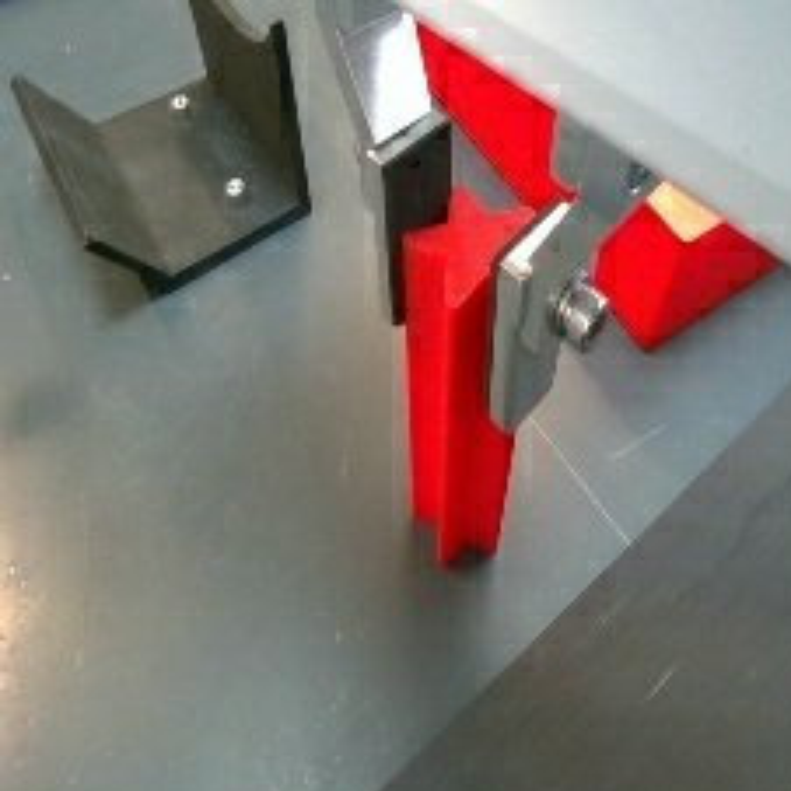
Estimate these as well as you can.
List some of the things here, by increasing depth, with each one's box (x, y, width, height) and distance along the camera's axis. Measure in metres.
- red block: [406, 189, 126, 378]; 0.174 m
- red block: [420, 24, 357, 326]; 0.235 m
- black metal bracket: [10, 0, 302, 298]; 0.293 m

